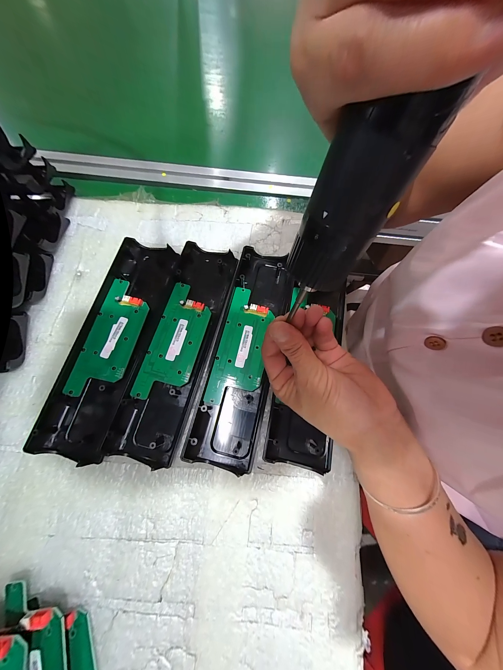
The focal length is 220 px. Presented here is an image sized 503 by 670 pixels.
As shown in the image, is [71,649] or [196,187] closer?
[71,649]

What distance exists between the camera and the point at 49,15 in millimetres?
574

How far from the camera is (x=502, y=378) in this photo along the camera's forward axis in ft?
0.40

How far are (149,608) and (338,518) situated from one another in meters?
0.18

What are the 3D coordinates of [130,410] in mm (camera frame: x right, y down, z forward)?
(-126, 79, 227)

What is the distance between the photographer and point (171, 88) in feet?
2.38

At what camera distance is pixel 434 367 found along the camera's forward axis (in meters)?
0.15

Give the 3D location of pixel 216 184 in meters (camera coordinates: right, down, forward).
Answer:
(-0.054, -0.235, 0.341)

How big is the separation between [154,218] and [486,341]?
36.7 centimetres

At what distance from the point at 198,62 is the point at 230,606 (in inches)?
45.41

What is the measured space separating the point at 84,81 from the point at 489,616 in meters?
1.34

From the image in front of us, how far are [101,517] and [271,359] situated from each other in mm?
220

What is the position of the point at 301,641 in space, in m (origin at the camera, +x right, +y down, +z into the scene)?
(0.042, 0.256, 0.182)

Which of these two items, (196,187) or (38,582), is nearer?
(38,582)

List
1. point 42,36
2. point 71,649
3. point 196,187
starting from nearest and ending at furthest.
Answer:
point 71,649 → point 196,187 → point 42,36

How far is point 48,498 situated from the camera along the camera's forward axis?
0.21 metres

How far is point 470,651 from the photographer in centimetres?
15.5

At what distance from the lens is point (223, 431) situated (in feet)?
0.75

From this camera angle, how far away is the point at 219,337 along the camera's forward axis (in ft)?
0.83

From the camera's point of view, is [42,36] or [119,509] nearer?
[119,509]

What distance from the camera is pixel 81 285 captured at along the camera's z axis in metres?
0.28

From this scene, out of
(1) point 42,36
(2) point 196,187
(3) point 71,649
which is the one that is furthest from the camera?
(1) point 42,36

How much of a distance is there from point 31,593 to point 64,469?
0.09 meters
